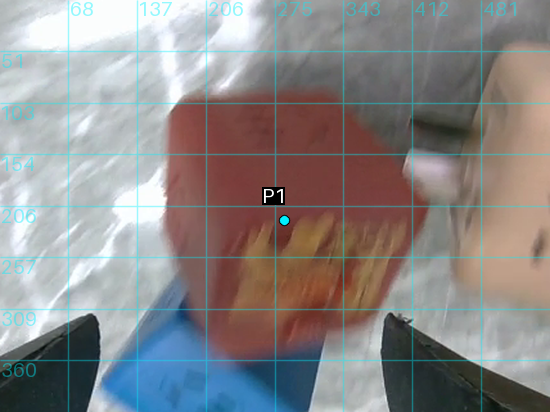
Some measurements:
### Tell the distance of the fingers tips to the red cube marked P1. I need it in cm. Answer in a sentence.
I'd put it at 4.8 cm.

